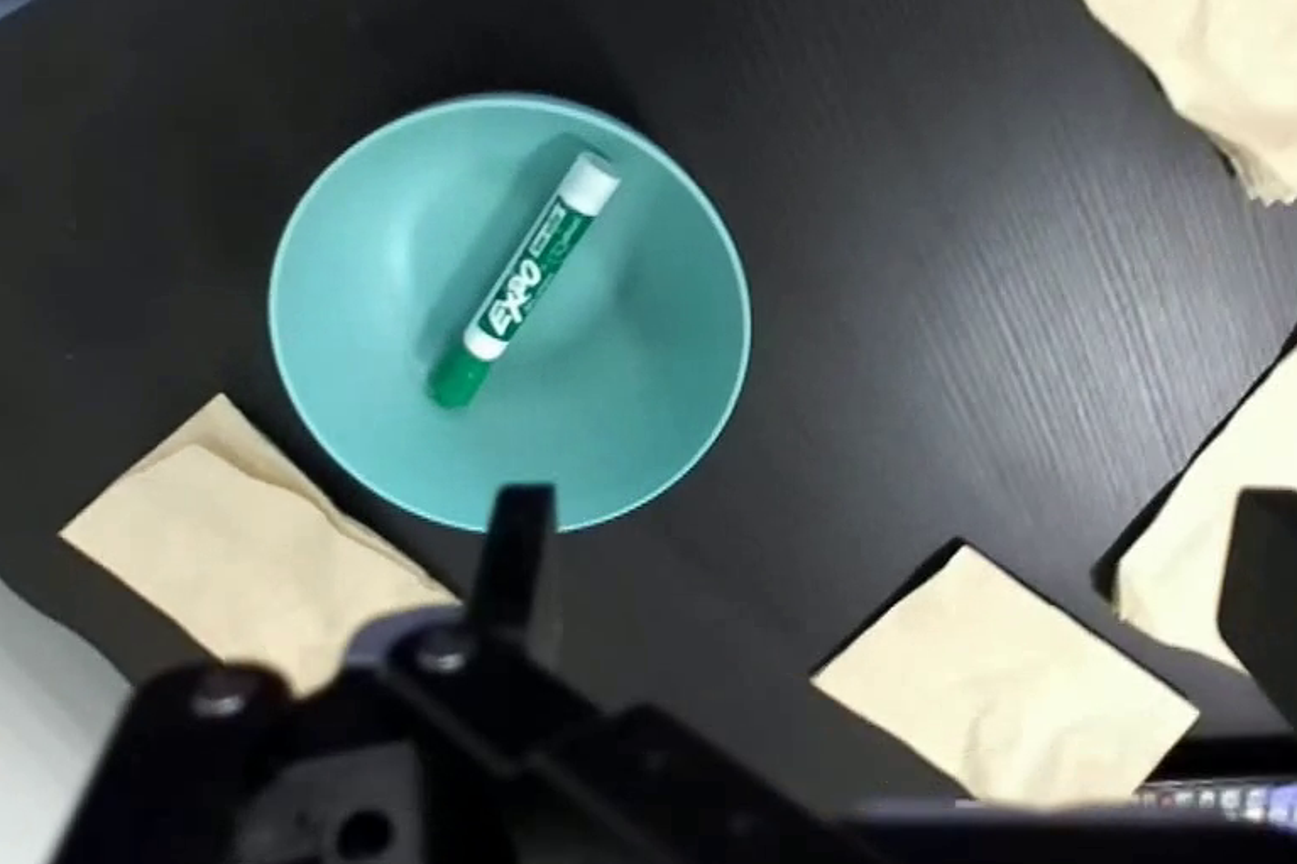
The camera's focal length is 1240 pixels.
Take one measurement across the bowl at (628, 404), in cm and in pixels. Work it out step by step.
Actual size ~ 17.3 cm
Edge pixels: (269, 312), (749, 312)
Size in the image = 749 - 269 = 480 px
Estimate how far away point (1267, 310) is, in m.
0.52
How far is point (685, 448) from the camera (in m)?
0.47
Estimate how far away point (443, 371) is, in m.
0.51
